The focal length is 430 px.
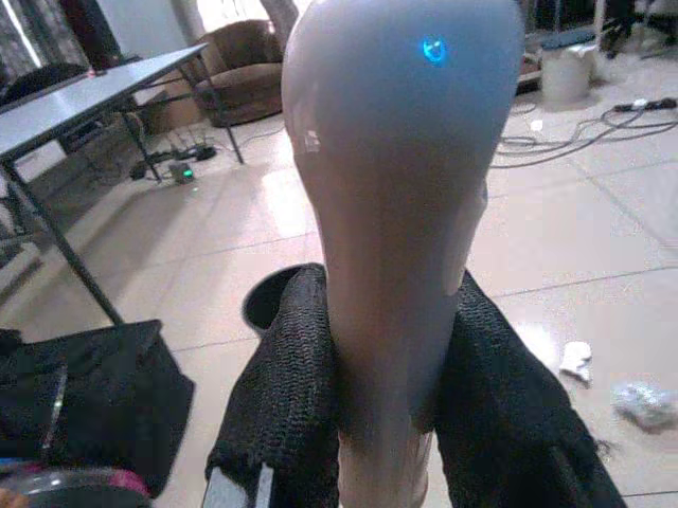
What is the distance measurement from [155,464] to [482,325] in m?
0.981

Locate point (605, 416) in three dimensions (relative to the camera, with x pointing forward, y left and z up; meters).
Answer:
(0.788, -0.475, -0.291)

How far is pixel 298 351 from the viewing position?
63 millimetres

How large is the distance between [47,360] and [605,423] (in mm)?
1103

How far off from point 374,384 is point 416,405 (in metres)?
0.012

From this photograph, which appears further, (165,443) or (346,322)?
(165,443)

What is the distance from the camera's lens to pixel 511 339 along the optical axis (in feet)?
0.228

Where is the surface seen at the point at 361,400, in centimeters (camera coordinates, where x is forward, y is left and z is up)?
(6.8, -0.3, -2.3)

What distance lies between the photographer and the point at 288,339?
0.213 ft

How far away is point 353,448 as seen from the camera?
0.257 ft

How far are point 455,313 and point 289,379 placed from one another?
2.6 centimetres

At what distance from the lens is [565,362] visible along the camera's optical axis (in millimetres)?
894

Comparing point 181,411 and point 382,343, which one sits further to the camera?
point 181,411

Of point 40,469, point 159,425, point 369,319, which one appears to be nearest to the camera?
point 369,319

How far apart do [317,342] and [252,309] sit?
0.914m

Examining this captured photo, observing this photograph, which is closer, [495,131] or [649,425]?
[495,131]

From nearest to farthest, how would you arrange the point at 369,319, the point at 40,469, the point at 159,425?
the point at 369,319 < the point at 40,469 < the point at 159,425

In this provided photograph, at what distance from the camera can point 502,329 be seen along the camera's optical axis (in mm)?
71

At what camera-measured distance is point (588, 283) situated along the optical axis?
1.068m

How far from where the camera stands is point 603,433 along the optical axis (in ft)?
2.504

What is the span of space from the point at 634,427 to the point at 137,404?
918 millimetres

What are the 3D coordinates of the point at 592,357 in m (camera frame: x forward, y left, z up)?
(0.891, -0.512, -0.208)

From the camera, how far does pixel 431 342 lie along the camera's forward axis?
0.207 ft
